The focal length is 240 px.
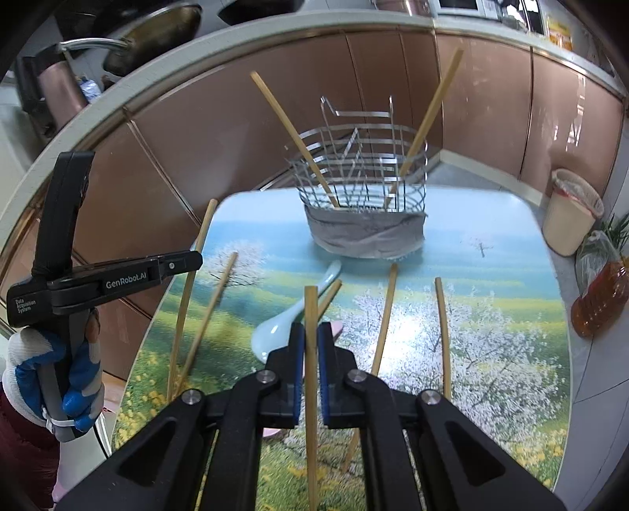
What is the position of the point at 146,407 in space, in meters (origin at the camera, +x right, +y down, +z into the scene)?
(-0.237, 0.205, 0.241)

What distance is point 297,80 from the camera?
44.1 centimetres

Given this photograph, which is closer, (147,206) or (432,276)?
(432,276)

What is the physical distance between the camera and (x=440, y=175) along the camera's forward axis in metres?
1.046

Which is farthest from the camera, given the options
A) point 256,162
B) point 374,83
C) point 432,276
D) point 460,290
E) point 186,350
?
point 374,83

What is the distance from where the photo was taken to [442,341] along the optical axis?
0.209 meters

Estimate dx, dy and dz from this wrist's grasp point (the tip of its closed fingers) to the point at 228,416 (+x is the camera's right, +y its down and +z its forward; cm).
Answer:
(-2.4, 0.5, -7.5)

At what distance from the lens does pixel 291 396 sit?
0.228ft

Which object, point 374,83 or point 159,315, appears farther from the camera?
point 374,83

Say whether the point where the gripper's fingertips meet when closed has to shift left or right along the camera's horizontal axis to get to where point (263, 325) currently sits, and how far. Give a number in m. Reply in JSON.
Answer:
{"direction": "left", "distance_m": 0.054}

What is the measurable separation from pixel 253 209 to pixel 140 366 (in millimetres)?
343

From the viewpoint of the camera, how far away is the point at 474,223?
285 mm

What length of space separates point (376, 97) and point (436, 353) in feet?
2.438

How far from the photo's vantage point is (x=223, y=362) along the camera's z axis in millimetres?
264

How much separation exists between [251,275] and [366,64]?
676 millimetres

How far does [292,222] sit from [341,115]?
408mm

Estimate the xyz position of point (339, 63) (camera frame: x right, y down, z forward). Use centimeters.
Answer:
(7.5, -53.3, 46.8)

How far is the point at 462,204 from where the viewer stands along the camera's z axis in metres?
0.311

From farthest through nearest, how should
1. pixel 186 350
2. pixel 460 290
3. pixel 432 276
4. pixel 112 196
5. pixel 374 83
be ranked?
pixel 374 83
pixel 112 196
pixel 186 350
pixel 432 276
pixel 460 290

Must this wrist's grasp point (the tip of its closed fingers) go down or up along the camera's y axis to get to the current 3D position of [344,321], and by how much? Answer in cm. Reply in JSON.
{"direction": "down", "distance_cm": 2.5}

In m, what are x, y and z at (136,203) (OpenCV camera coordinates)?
(-0.345, -0.121, 0.373)

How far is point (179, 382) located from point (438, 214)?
0.432m

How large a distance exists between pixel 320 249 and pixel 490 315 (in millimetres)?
235

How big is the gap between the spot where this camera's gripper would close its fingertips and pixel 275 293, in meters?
0.184

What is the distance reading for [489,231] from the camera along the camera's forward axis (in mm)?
269

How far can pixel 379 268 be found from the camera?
0.288 m
